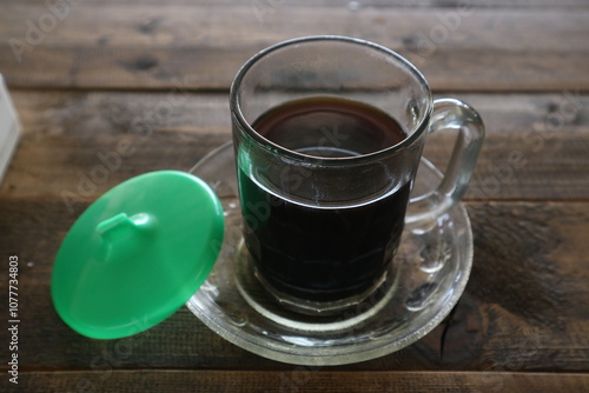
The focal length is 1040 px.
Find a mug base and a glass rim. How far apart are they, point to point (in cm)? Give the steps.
Mug base: pixel (306, 307), depth ≈ 46.7 cm
Glass rim: pixel (315, 158), depth ≈ 40.2 cm
Offset across the image ≈ 6.5 cm
Depth offset = 46.7 - 40.2 = 6.5 cm
Total distance = sqrt(offset across the image^2 + depth offset^2) = sqrt(6.5^2 + 6.5^2) = 9.2 cm
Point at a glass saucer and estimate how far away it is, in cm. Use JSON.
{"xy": [353, 326], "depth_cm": 45.8}
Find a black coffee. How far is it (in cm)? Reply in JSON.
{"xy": [329, 230], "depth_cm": 43.0}
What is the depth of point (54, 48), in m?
0.61
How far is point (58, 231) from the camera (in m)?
0.50
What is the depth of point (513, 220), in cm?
51.0
